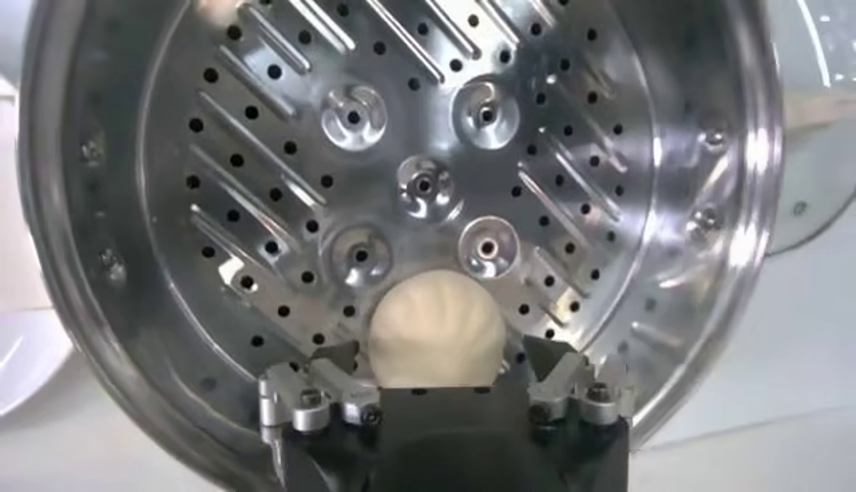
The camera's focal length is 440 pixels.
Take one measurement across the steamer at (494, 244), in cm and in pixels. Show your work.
True size ≈ 29.5 cm
Endpoints: (36, 244), (765, 244)
Apparent size = 765 − 36 = 729 px
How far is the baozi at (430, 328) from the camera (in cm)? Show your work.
True size ≈ 7.8 cm
Endpoints: (369, 330), (505, 327)
Apparent size = √((505 − 369)² + (330 − 327)²) = 136 px
Depth = focal length × true size / apparent size = 440 × 7.8 / 136 = 25.2 cm
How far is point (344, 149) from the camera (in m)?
0.229
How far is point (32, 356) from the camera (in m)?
0.338
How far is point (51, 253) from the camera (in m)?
0.151
